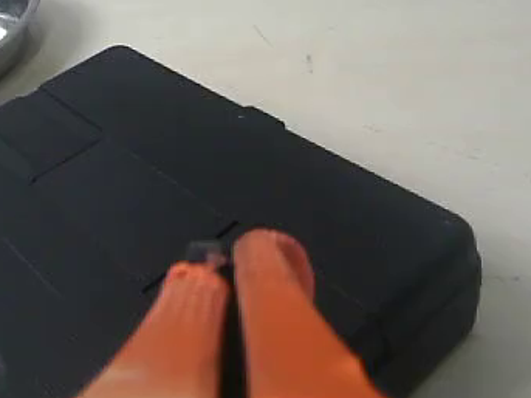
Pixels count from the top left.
1. How far forward, along the gripper's axis, is the shut case at pixel x=130, y=171 from the tips of the jaws, in cm? Format: JSON
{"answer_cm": 20.9}
2. Is the shut case at pixel x=130, y=171 on the left or right of the gripper as seen in the photo? Format: JSON
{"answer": "left"}
